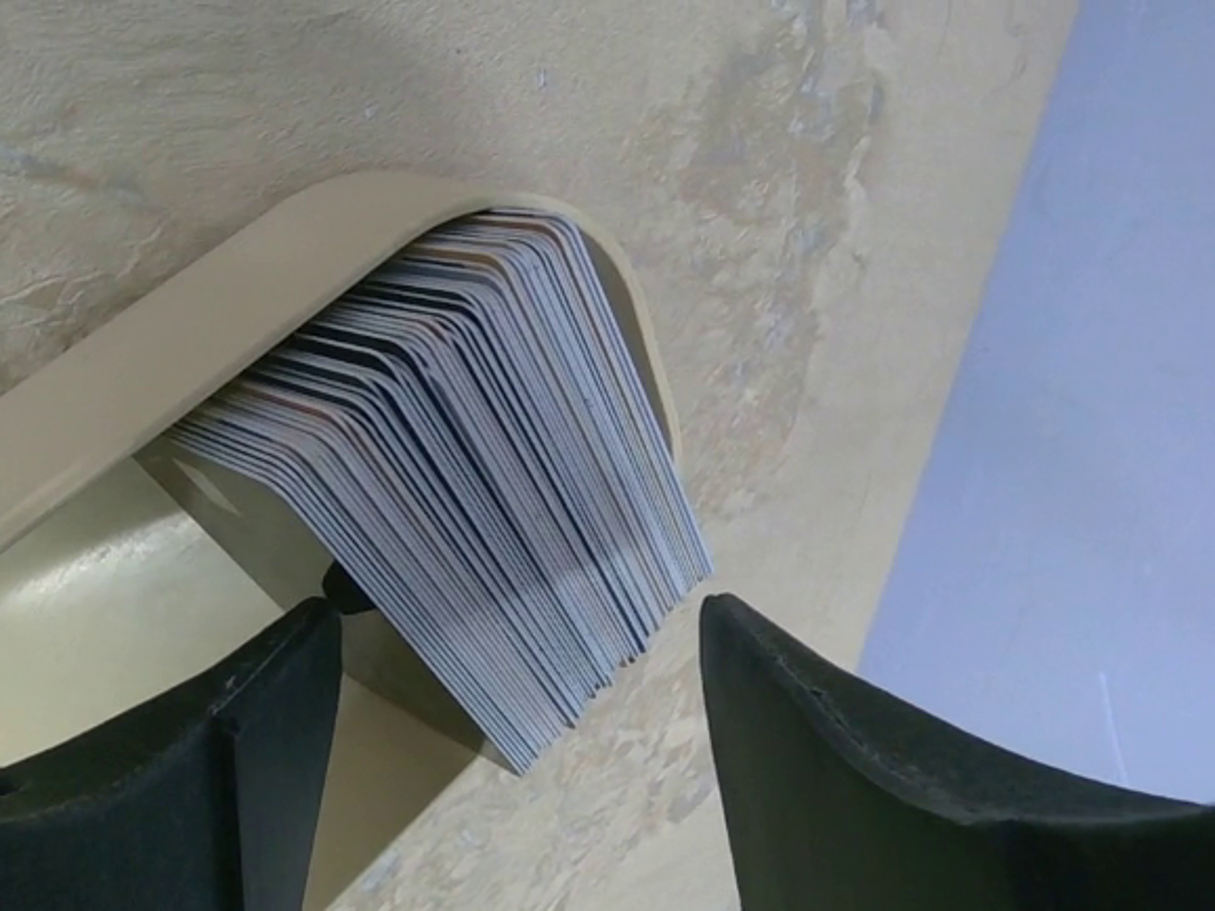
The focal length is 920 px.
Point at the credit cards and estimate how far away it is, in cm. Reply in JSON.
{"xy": [483, 464], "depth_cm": 13.1}
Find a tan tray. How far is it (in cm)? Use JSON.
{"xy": [24, 450], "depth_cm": 11.8}
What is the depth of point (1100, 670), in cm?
35.2
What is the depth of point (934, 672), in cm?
40.4
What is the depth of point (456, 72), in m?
0.168
